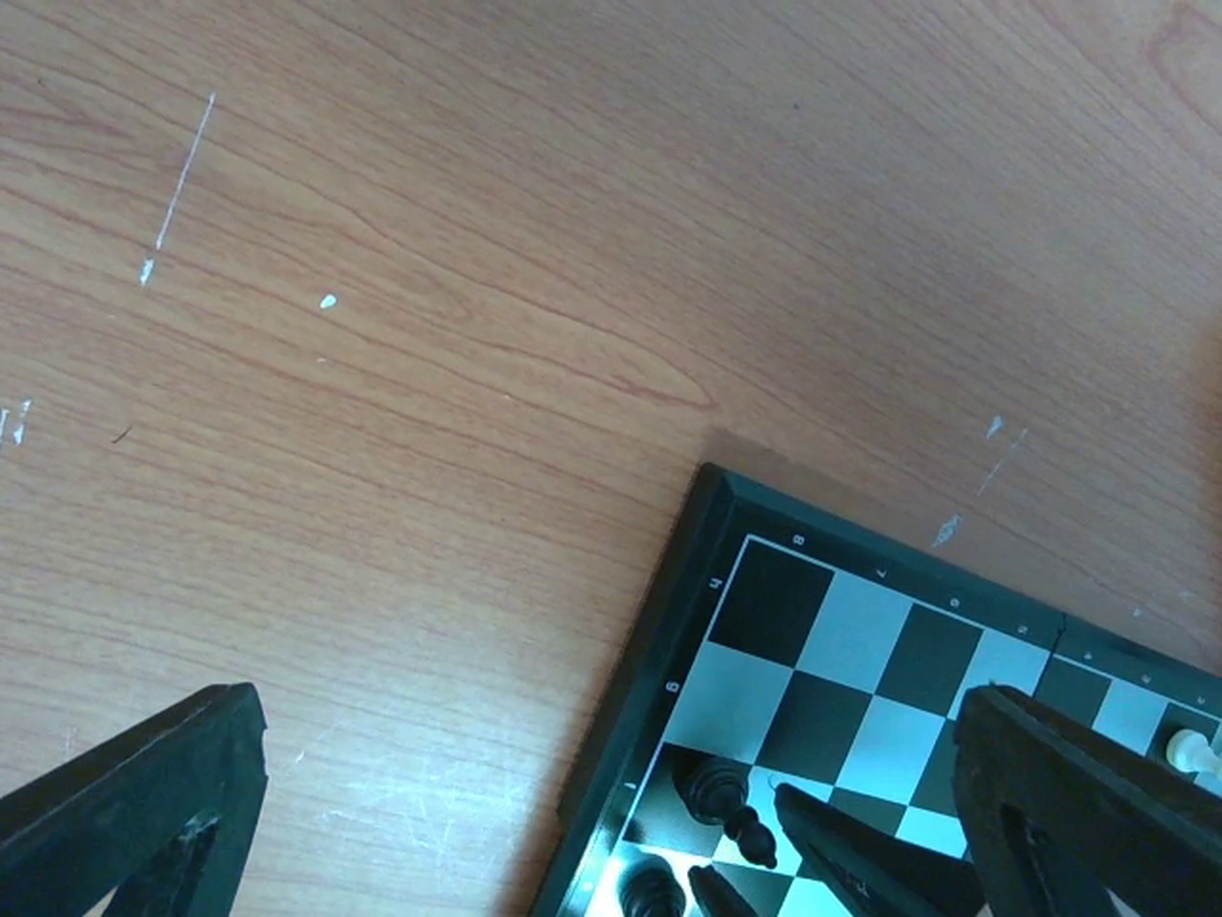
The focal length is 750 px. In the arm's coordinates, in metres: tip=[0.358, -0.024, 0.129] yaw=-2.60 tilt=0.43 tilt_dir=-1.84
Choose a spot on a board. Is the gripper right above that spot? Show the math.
Board: at (804, 648)
Spot straight below the gripper: (476, 530)
Error right in the picture ≈ 0.094 m
Error up in the picture ≈ -0.038 m
Picture right, in the arm's axes = (cos(yaw), sin(yaw)) = (cos(-2.60), sin(-2.60)) = (-0.857, -0.516)
Picture up, in the arm's axes = (-sin(yaw), cos(yaw)) = (0.516, -0.857)
Move = error right × picture right + error up × picture up = 0.094 × (-0.857, -0.516) + (-0.038) × (0.516, -0.857) = (-0.100, -0.016) m
Goal = tip + move = (0.358, -0.024) + (-0.100, -0.016) = (0.258, -0.040) m
Length of the move = √((-0.100)² + (-0.016)²) = 0.101 m
Lined up (within 0.02 m)? 0.101 ≥ 0.02, so no
